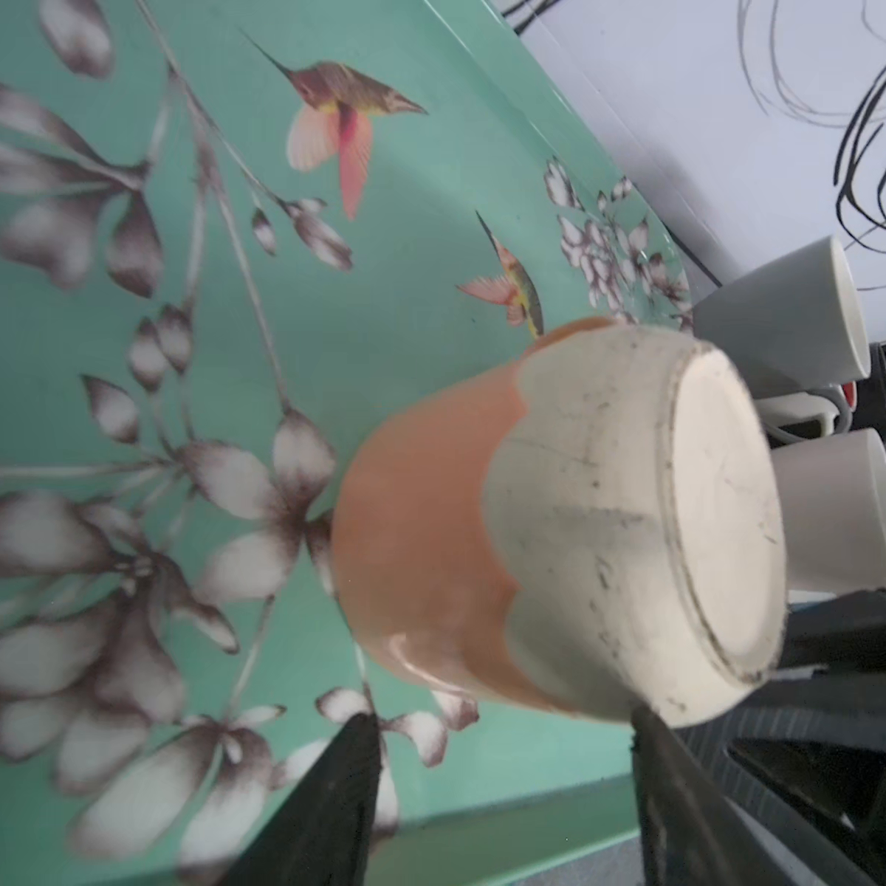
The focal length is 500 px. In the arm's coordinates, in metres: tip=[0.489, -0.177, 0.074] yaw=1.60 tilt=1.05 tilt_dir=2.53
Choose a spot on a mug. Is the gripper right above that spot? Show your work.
Mug: at (558, 567)
Going straight down, the gripper lands at: (345, 694)
Error right in the image ≈ -0.003 m
Error up in the image ≈ 0.027 m
Image right, in the arm's axes = (cos(yaw), sin(yaw)) = (cos(1.60), sin(1.60)) = (-0.029, 1.000)
Image up, in the arm's axes = (-sin(yaw), cos(yaw)) = (-1.000, -0.029)
Move = error right × image right + error up × image up = -0.003 × (-0.029, 1.000) + 0.027 × (-1.000, -0.029) = (-0.027, -0.004) m
Goal = tip + move = (0.489, -0.177) + (-0.027, -0.004) = (0.462, -0.181) m
Distance to move = √((-0.027)² + (-0.004)²) = 0.027 m
Lined up (within 0.02 m)? 0.027 ≥ 0.02, so no
